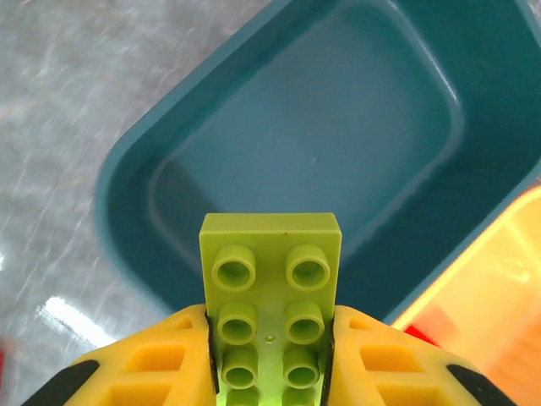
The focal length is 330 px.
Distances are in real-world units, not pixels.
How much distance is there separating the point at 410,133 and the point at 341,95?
5.9cm

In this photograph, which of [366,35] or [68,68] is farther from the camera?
[366,35]

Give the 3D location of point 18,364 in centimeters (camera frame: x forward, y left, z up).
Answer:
(21.1, 15.9, -10.3)

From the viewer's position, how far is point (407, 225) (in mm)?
230

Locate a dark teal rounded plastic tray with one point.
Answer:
[139,168]

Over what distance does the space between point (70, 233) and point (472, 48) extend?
27.5 cm

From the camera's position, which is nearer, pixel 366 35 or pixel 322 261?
pixel 322 261

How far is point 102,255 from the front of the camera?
0.21 metres

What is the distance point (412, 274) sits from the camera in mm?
195

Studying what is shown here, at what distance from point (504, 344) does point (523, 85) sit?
0.701 feet

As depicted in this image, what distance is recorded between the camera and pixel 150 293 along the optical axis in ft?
0.51

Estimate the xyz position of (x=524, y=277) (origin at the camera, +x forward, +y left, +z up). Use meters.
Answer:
(0.276, -0.216, -0.062)

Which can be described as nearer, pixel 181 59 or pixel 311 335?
pixel 311 335

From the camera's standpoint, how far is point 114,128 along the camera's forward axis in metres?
0.20

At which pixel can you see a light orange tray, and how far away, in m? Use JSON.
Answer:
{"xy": [500, 279], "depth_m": 0.272}

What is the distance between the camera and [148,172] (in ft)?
0.65

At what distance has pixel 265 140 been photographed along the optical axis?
0.717 feet

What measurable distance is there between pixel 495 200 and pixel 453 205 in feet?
0.08

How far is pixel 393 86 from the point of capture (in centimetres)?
23.0
